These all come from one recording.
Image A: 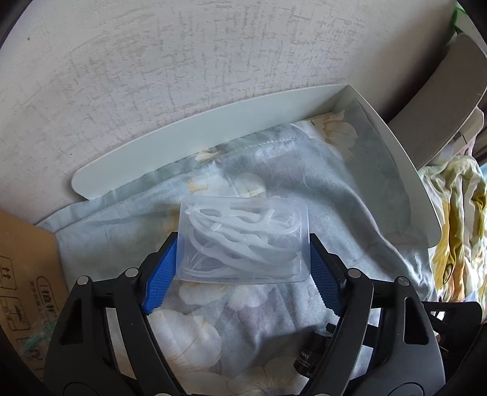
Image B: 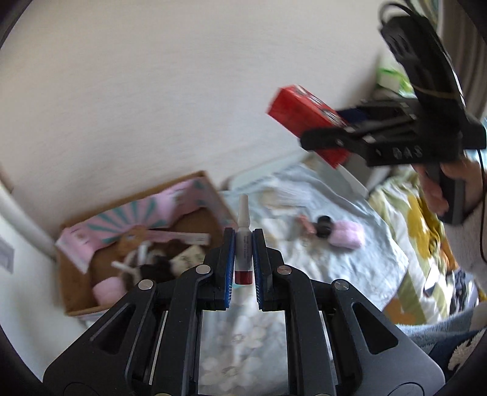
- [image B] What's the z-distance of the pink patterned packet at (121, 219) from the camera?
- 11.9 in
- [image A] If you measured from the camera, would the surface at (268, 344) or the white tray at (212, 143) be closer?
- the surface at (268, 344)
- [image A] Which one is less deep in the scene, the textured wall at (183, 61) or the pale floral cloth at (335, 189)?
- the textured wall
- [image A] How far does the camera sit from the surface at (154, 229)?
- 5.0 in
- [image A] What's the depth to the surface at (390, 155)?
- 6.5 in
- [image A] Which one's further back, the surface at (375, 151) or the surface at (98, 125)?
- the surface at (375, 151)
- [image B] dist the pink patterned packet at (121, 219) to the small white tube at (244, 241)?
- 11.7 in
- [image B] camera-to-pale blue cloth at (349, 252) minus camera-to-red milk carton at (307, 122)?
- 7.8 in
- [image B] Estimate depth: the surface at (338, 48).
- 13.3 in
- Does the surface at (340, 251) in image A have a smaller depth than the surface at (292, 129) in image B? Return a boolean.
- true
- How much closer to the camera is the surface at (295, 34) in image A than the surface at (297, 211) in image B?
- 12.8 in
